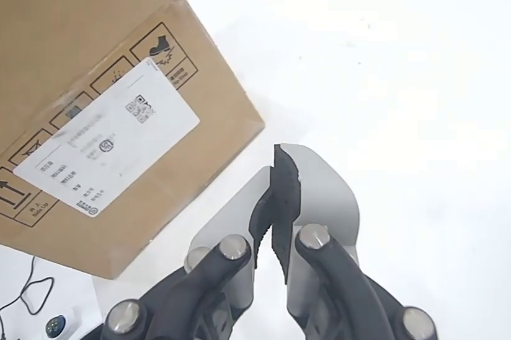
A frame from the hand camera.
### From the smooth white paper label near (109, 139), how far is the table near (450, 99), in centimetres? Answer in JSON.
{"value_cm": 30.1}

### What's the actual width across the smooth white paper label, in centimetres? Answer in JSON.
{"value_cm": 7.6}

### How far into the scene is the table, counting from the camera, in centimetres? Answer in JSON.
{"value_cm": 26.4}

